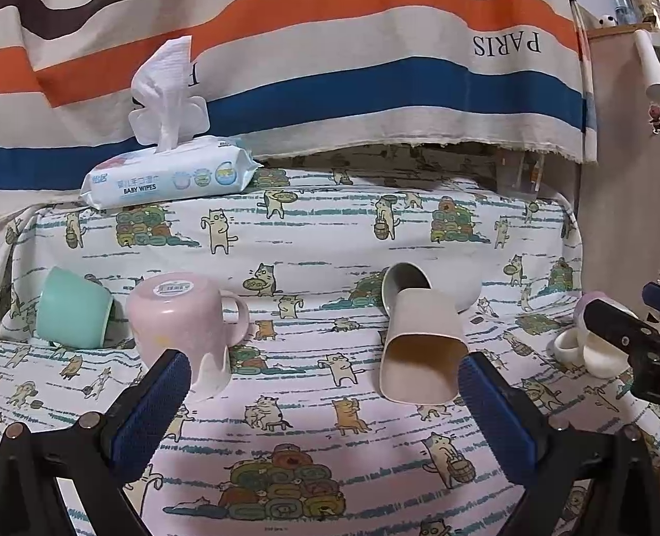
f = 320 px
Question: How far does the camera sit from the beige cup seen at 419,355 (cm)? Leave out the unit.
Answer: 29.5

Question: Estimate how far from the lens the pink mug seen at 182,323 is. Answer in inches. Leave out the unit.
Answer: 8.3

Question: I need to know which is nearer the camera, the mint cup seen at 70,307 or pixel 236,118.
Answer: mint cup seen at 70,307

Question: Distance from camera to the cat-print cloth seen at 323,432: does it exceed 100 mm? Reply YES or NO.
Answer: YES.

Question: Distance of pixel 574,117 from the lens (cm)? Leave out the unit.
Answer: 34.2

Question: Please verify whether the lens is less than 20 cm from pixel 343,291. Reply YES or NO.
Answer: NO.

